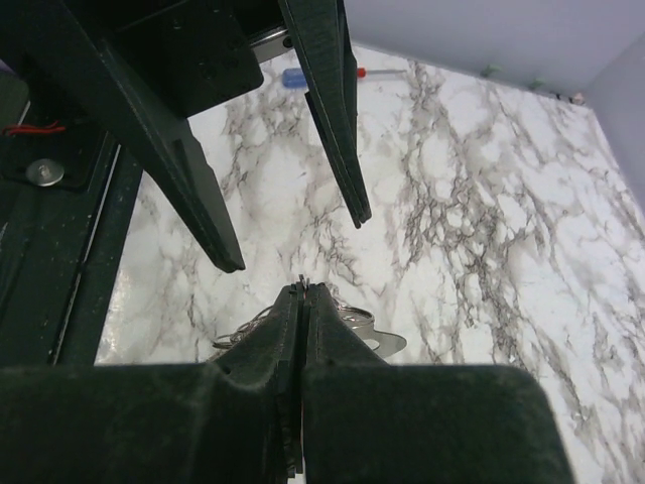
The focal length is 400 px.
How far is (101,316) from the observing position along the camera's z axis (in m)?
0.328

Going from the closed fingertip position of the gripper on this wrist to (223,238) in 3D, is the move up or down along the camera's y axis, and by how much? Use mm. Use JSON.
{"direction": "up", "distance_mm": 22}

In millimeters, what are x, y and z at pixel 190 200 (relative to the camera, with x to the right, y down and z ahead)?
(-46, -15, 133)

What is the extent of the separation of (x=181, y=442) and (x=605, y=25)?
852 mm

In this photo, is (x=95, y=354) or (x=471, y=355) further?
(x=471, y=355)

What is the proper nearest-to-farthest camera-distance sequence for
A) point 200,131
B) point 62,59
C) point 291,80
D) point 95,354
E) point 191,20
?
point 62,59
point 191,20
point 95,354
point 200,131
point 291,80

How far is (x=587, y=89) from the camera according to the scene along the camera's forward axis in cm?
73.8

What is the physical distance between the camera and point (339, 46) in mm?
120

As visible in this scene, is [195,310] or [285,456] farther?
[195,310]

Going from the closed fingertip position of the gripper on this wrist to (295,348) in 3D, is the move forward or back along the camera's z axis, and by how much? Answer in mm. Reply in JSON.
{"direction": "back", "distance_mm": 61}

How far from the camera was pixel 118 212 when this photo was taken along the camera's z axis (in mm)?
373

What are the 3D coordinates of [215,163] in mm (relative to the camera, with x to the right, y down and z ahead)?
(-119, -87, 425)

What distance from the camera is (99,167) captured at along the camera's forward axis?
38.5cm

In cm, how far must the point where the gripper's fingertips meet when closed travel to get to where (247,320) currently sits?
22.4

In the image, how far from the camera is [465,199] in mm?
507

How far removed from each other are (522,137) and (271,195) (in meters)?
0.419

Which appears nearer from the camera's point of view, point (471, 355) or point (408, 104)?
point (471, 355)

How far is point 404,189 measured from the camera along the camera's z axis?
0.486m

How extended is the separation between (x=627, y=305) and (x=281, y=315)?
565 mm

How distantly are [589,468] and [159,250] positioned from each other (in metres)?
0.465

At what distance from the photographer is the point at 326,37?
118 mm

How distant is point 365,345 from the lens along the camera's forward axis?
88mm

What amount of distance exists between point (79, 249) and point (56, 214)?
0.042 m

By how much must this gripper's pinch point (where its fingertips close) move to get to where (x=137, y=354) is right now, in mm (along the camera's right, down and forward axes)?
(-148, 70, 171)

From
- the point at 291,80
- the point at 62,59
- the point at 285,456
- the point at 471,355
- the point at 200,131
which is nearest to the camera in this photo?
the point at 285,456

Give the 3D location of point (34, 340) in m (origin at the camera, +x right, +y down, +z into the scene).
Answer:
(-0.227, 0.075, 0.305)

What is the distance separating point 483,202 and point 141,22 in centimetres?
46.6
